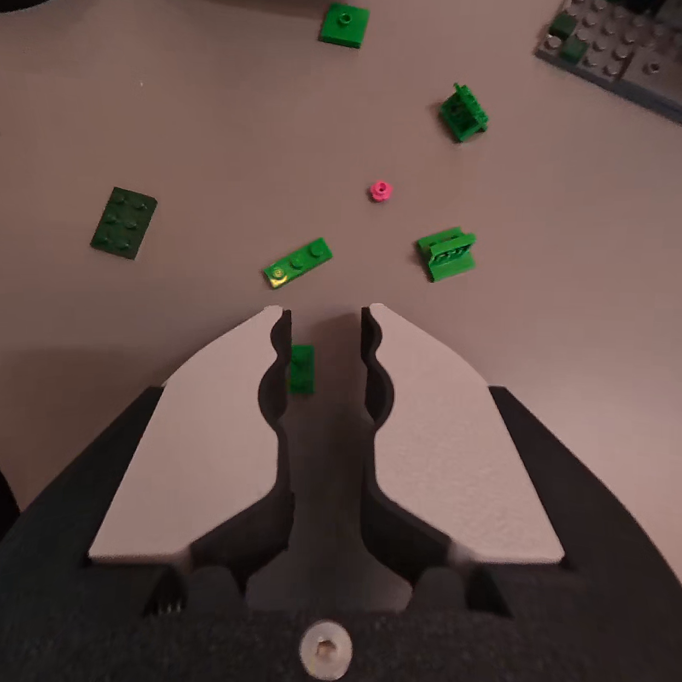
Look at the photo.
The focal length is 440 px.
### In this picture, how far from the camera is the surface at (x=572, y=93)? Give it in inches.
From the lens, the surface at (x=572, y=93) is about 6.8 inches away.

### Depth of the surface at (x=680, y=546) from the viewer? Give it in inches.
Measured from the camera, the surface at (x=680, y=546) is 5.6 inches away.

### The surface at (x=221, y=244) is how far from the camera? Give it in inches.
The camera is separated from the surface at (x=221, y=244) by 6.3 inches.

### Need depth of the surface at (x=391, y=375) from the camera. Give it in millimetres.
The surface at (x=391, y=375) sits 98 millimetres from the camera.

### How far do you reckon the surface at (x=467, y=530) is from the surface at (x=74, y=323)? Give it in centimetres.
Straight-line distance, the surface at (x=467, y=530) to the surface at (x=74, y=323): 14.8 centimetres.

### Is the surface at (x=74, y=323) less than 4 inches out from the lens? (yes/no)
No.

